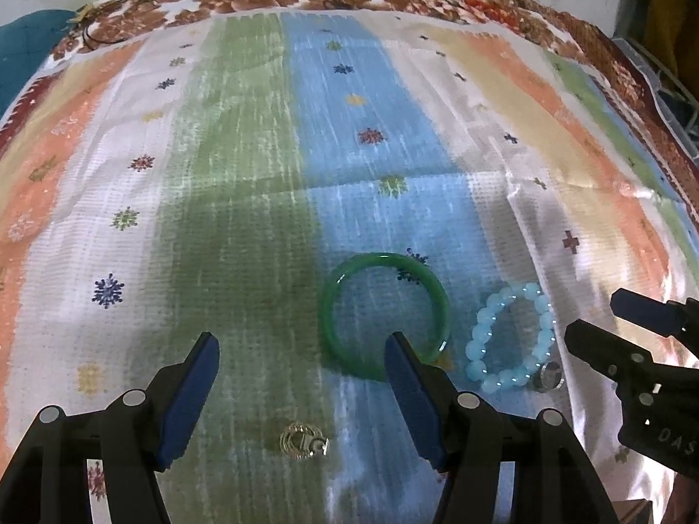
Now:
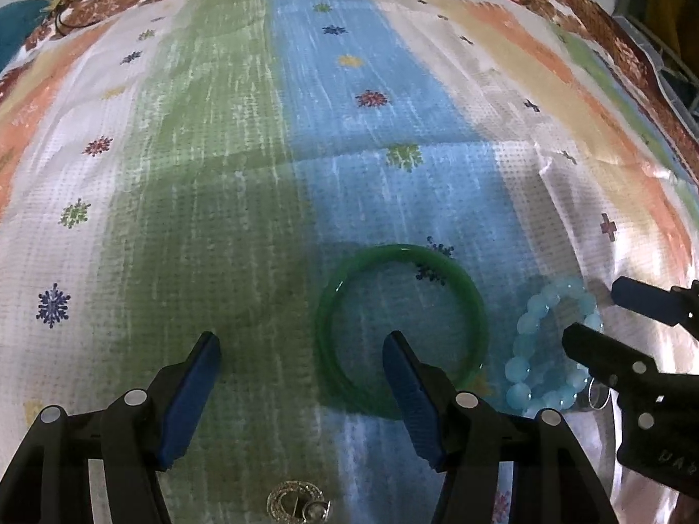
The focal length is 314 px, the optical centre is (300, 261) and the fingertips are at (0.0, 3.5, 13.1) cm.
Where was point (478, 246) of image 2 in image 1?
[448, 256]
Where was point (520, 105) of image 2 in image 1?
[499, 138]
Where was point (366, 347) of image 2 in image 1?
[358, 327]
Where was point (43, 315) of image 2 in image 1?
[99, 298]
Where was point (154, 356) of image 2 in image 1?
[196, 328]
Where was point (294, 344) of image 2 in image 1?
[305, 323]
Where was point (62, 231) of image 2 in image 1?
[114, 232]
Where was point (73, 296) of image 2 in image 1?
[127, 284]
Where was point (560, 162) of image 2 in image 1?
[529, 188]
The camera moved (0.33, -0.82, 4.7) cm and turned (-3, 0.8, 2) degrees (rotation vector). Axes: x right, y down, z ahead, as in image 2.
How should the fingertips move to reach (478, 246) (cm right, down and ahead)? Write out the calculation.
In image 1: (448, 256)
Lens distortion: too large to triangulate
Estimated depth: about 13.2 cm
Right of the camera: about 8.5 cm
Down from the camera: about -0.7 cm
From the fingertips = (right, down, depth) - fingertips = (8.5, -0.7, 13.2) - (0.0, 3.5, 13.1) = (8.5, -4.2, 0.1) cm
Is that point where the fingertips would close? no
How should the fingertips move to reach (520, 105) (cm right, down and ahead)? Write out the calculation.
In image 1: (499, 138)
Lens distortion: too large to triangulate
Estimated depth: about 18.0 cm
Right of the camera: about 17.4 cm
Down from the camera: about -12.4 cm
From the fingertips = (right, down, depth) - fingertips = (17.4, -12.4, 18.0) - (0.0, 3.5, 13.1) = (17.4, -15.9, 4.9) cm
Is that point where the fingertips would close? no
